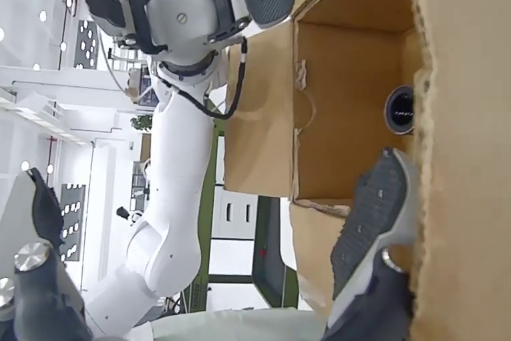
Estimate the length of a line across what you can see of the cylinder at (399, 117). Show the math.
Real span ≈ 5.2 cm
Opposite edges: (399, 86), (399, 135)
Span in the image = 135 - 86 = 49 px
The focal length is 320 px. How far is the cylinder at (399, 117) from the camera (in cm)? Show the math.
Depth = focal length * real span / span in the image = 320 * 5.2 / 49 = 34.0 cm
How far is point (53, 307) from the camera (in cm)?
6.7
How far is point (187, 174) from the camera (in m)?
0.426
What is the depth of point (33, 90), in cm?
629.3
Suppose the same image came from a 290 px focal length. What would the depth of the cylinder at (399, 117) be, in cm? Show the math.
Depth = focal length * real span / span in the image = 290 * 5.2 / 49 = 30.8 cm
